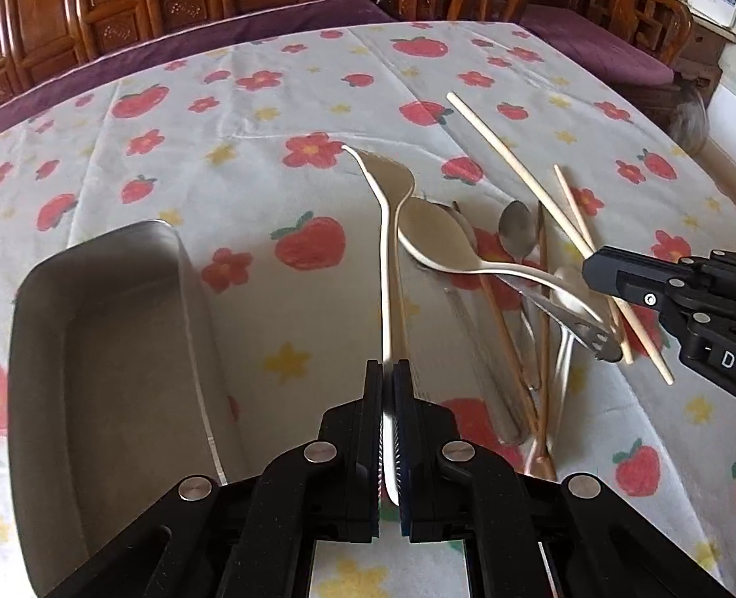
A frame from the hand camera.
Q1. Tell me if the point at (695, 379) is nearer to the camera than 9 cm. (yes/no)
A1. no

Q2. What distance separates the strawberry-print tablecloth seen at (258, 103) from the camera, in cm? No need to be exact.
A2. 38 cm

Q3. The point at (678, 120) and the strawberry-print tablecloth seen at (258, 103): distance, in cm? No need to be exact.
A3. 166 cm

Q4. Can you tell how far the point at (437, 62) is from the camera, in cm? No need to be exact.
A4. 44 cm

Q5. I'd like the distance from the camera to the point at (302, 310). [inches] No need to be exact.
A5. 10 in

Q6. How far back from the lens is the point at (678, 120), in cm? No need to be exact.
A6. 115 cm

